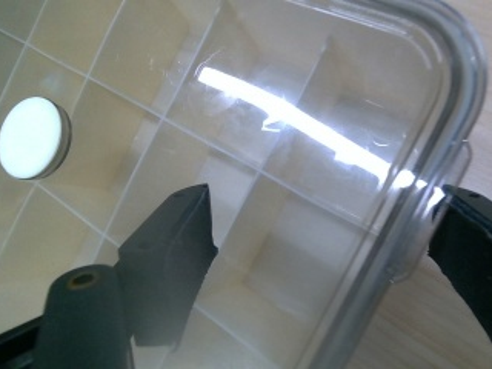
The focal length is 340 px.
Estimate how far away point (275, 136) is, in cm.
18.9
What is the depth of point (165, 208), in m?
0.084
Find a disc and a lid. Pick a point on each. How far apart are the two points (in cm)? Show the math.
Disc: at (33, 137), depth ≈ 13.6 cm
Lid: at (274, 69), depth ≈ 19.3 cm
Difference across the image ≈ 10.7 cm
Depth difference = 19.3 - 13.6 = 5.7 cm
Distance = √(difference across the image² + depth difference²) = √(10.7² + 5.7²) = 12.1 cm
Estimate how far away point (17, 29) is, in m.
0.211
